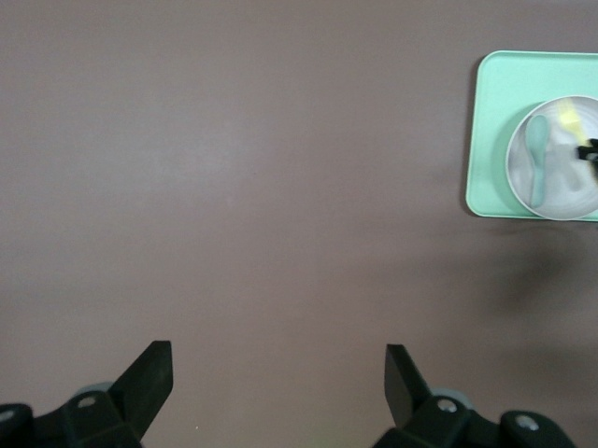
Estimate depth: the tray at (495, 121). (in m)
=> 0.595 m
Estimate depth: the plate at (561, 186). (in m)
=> 0.595 m
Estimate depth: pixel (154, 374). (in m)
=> 0.133 m
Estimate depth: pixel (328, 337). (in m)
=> 0.644 m
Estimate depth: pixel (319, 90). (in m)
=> 0.595 m
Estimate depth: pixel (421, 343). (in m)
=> 0.642 m
